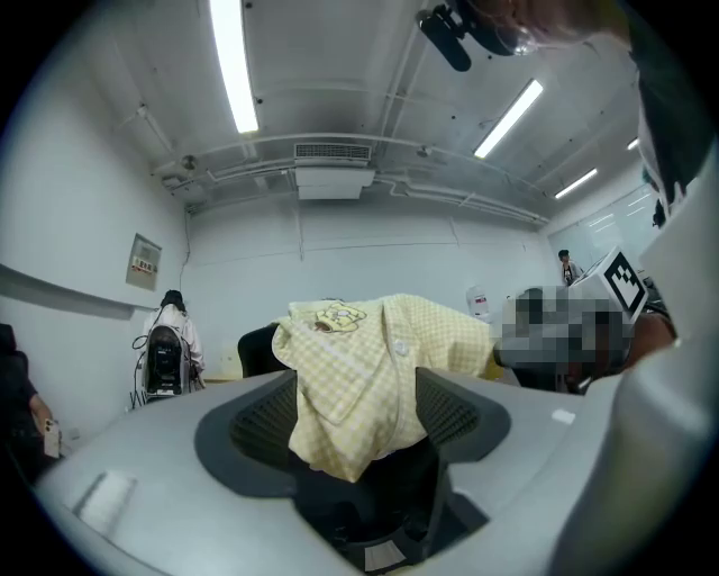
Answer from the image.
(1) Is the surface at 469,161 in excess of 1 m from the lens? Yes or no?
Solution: yes
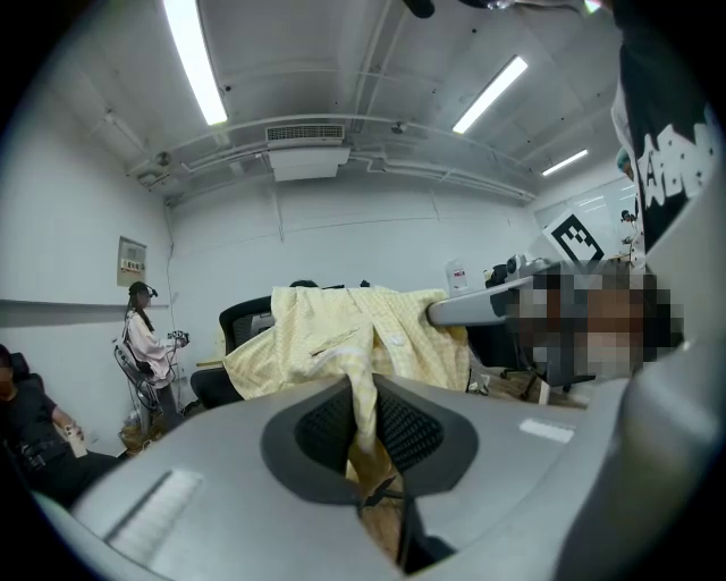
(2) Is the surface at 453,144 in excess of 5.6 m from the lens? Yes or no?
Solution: no
